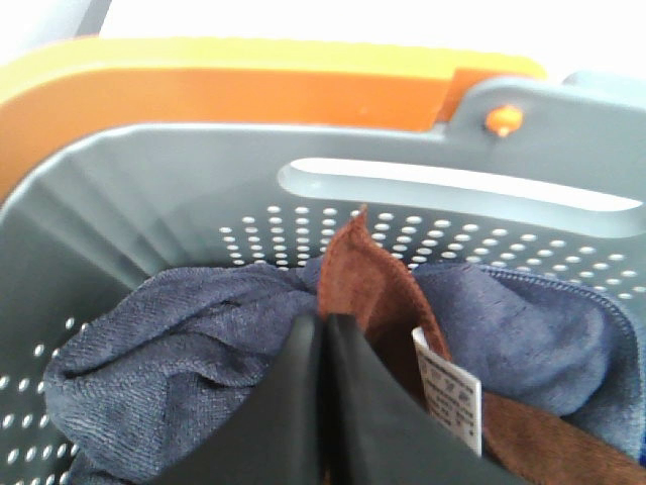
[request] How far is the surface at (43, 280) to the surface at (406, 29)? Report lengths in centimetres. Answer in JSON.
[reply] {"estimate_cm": 29.0}
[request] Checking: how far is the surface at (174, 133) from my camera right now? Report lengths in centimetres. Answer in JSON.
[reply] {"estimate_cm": 13.4}
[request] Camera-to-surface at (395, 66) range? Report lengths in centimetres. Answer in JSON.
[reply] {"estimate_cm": 11.2}
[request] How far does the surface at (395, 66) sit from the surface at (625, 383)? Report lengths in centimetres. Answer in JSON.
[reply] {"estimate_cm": 16.0}
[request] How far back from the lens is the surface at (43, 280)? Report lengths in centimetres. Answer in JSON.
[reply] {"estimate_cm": 14.4}
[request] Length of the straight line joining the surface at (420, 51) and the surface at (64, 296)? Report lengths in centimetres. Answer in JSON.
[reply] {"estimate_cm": 12.7}
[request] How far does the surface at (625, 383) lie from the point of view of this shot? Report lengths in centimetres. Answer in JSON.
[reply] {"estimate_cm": 19.1}
